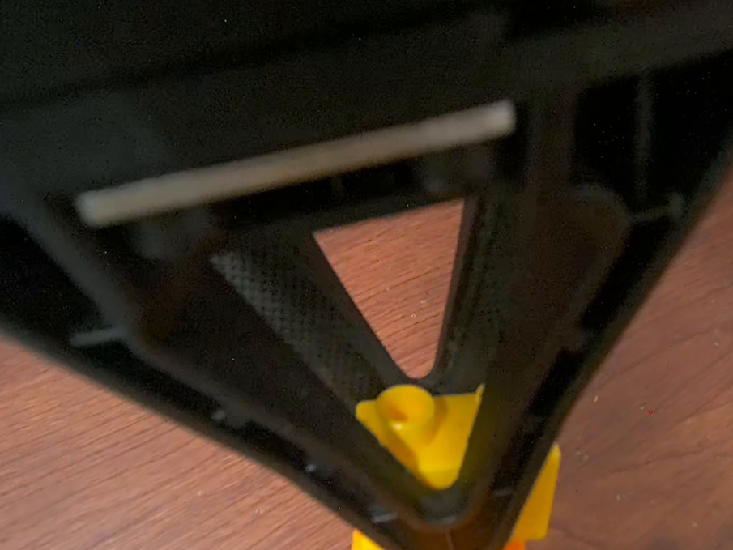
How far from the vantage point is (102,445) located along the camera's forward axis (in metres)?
0.186

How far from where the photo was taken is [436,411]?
3.28 inches

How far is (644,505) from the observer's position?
0.147 meters

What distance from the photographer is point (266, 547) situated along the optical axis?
0.155 meters

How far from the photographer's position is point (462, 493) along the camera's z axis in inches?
2.94

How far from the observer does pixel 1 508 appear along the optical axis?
0.175 metres

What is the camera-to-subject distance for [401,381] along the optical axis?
0.095 metres

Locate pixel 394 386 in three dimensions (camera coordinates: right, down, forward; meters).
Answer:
(0.005, 0.018, 0.092)

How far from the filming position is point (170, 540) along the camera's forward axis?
0.161 meters

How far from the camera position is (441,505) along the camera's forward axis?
0.076 m
